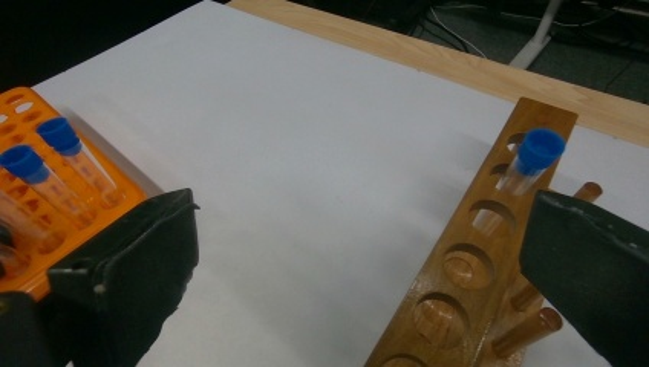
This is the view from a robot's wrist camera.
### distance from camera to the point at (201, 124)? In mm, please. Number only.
361

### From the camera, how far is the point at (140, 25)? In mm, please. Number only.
739

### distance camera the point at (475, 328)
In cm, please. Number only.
13.5

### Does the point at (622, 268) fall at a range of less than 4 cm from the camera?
no

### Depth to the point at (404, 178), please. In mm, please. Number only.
294

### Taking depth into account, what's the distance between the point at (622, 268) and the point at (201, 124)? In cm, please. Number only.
36.4

